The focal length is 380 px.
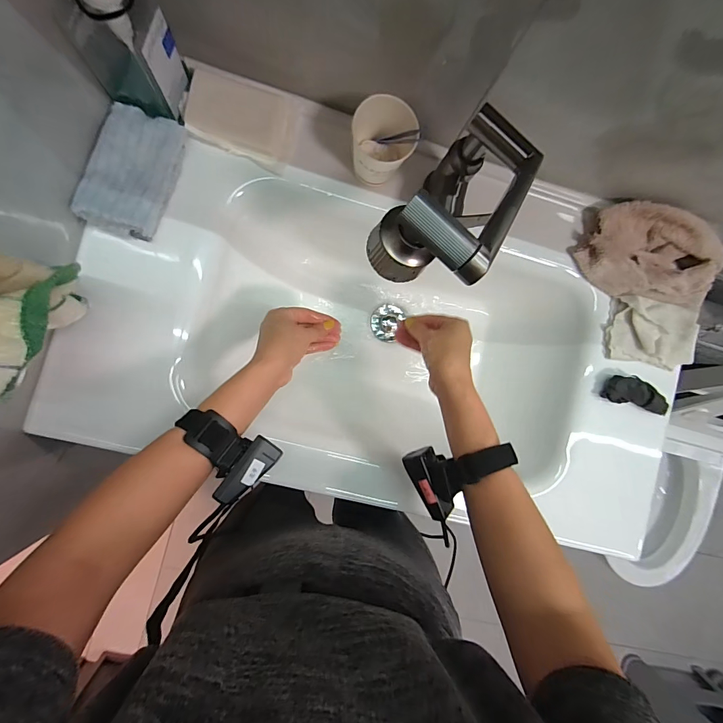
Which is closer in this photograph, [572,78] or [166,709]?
[166,709]

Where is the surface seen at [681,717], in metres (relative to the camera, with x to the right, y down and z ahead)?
(1.058, 1.175, 1.245)

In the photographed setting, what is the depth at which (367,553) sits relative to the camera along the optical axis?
1.252 feet

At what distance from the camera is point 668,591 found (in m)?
1.439

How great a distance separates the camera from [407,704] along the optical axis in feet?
0.757

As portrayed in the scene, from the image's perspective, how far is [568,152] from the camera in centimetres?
53.7

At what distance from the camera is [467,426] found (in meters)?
0.376

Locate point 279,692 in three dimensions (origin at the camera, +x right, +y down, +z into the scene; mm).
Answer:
(-49, 197, 224)

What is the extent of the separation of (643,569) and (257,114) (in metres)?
1.454

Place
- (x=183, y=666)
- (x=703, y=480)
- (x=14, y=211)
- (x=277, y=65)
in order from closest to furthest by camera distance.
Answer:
(x=183, y=666), (x=14, y=211), (x=277, y=65), (x=703, y=480)

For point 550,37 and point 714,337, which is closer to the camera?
point 550,37

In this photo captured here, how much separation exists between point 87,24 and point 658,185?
692mm

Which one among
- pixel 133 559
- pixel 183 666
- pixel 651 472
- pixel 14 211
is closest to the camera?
pixel 183 666

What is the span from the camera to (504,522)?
33.1cm

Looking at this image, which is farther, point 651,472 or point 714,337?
point 714,337

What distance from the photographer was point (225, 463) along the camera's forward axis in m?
0.357

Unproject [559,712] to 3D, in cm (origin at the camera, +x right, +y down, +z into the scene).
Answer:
(11.9, 21.2, 22.8)

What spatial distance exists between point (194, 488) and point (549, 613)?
0.310 meters

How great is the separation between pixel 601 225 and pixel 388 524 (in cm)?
50.1

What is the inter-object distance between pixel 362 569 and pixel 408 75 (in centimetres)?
53.2

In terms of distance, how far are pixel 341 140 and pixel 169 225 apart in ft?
0.785

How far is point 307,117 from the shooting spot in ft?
1.527

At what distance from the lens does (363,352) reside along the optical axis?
0.615 metres
